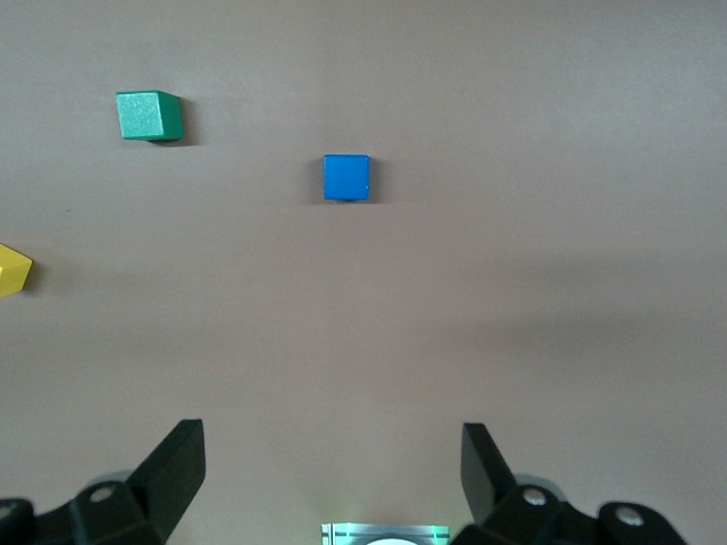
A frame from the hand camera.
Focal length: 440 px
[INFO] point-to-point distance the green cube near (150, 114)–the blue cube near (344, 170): 22.4 centimetres
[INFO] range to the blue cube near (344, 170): 49.7 centimetres
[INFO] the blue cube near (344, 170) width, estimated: 5.0 centimetres
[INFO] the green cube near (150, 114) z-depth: 48.5 centimetres
